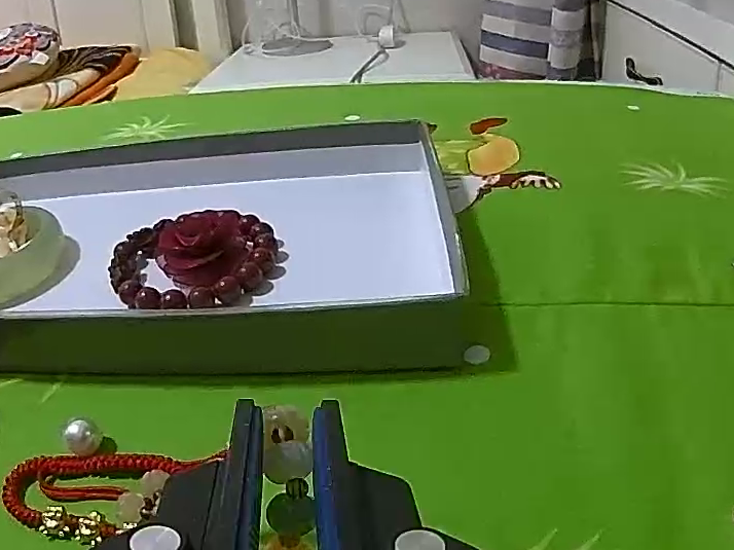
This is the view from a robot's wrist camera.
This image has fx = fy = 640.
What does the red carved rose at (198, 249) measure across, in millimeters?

40 mm

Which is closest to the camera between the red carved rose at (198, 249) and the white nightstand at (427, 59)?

the red carved rose

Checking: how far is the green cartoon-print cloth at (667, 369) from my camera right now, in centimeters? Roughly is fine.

20 cm

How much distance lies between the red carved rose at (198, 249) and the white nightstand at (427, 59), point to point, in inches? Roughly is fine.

40 in

